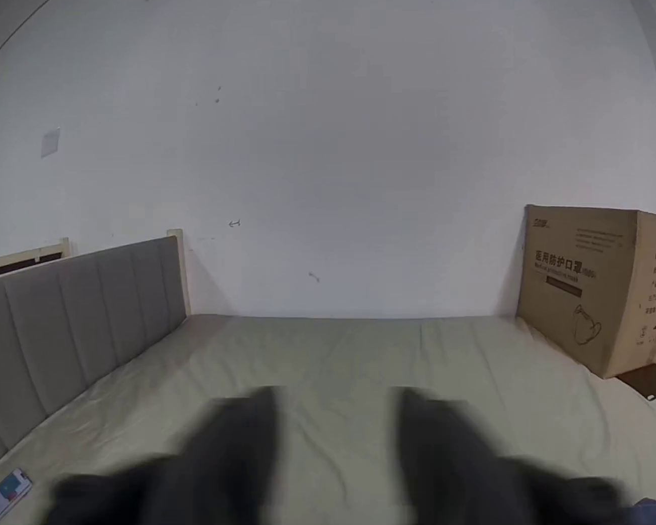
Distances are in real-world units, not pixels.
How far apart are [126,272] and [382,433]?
877mm

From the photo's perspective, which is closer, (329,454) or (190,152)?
(329,454)

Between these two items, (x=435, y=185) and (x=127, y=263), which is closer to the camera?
(x=127, y=263)

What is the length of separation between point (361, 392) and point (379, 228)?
658mm

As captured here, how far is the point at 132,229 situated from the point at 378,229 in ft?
3.77

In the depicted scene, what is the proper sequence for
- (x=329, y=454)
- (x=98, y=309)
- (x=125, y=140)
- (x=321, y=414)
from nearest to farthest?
(x=329, y=454) → (x=321, y=414) → (x=98, y=309) → (x=125, y=140)

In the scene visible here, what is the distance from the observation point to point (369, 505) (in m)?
0.33

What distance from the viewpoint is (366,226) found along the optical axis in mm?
1110

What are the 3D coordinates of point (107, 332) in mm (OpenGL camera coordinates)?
(-660, -205, -674)

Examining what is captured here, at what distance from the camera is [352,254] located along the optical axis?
113.4 cm

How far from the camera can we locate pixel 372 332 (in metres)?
1.00

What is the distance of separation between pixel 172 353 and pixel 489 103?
154.6cm

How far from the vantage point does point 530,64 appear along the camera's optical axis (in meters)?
0.90

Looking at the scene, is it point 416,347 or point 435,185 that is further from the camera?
point 435,185

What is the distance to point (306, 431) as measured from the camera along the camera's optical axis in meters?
0.51

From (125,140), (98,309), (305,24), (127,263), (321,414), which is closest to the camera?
(321,414)

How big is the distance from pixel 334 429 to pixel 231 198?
95.5 cm

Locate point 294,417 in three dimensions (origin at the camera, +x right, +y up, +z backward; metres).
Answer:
(-0.073, -0.333, -0.553)

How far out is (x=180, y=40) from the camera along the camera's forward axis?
999 mm

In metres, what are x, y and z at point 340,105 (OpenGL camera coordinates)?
(0.046, 0.625, -1.029)

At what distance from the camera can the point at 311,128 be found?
1.05 meters

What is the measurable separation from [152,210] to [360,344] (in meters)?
1.08

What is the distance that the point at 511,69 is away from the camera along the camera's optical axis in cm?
91.7
